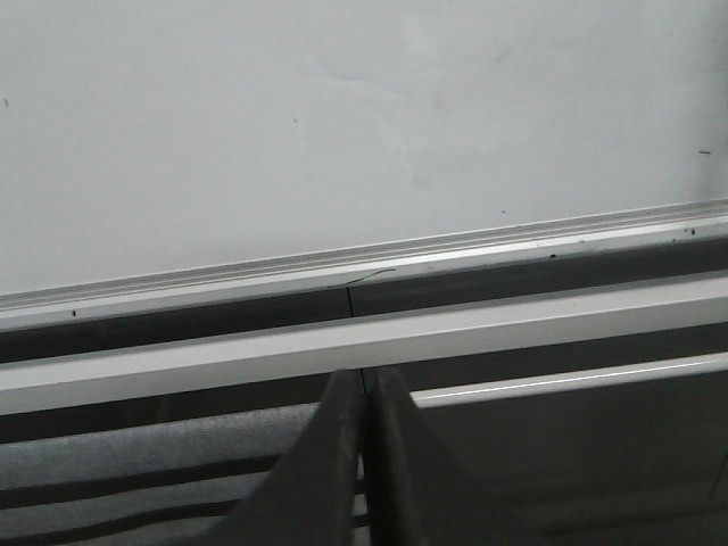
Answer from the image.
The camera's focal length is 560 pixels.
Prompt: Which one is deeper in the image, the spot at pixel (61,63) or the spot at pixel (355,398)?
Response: the spot at pixel (61,63)

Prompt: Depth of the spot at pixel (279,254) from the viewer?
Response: 25.4 cm

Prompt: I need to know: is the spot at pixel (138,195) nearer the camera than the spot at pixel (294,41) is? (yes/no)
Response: no

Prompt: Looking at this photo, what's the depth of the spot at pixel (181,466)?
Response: 32.7 cm

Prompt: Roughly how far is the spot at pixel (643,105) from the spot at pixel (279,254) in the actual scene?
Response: 16.2 cm

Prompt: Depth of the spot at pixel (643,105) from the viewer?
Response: 22.2 cm

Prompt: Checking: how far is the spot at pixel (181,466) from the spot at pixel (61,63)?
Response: 23.1 cm

